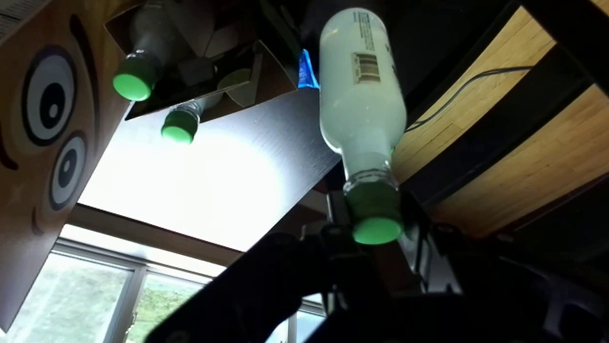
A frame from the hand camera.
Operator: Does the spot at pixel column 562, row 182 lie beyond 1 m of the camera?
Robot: yes
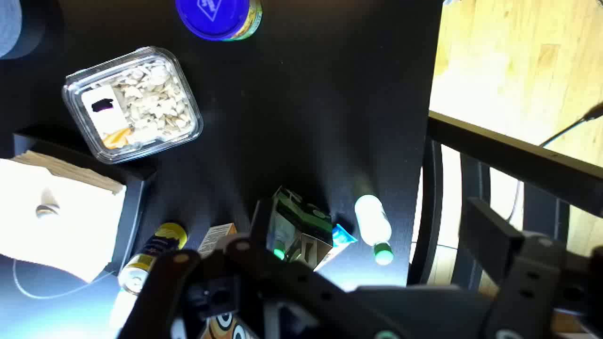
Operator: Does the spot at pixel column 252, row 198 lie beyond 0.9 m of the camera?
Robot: no
